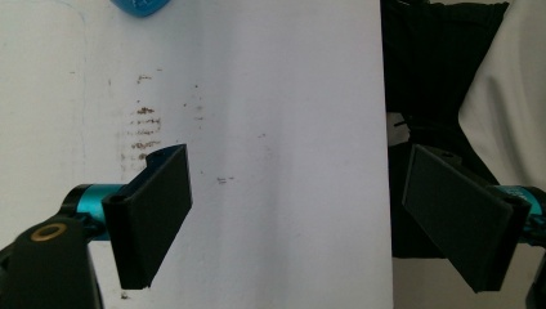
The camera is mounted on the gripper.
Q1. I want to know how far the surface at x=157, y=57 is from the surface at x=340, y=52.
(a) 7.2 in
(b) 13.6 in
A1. (a)

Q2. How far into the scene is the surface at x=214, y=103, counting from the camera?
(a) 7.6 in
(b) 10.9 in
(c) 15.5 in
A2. (b)

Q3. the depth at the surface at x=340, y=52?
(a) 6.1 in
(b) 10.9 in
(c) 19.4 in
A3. (b)

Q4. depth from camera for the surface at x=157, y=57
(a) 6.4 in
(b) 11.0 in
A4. (b)

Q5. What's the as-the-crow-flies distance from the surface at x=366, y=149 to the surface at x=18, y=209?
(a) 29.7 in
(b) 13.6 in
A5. (b)

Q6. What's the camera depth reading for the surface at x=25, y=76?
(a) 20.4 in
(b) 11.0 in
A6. (b)

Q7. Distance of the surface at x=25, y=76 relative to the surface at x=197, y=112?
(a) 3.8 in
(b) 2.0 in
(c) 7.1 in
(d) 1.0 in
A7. (c)

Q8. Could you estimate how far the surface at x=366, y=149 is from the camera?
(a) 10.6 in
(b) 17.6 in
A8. (a)

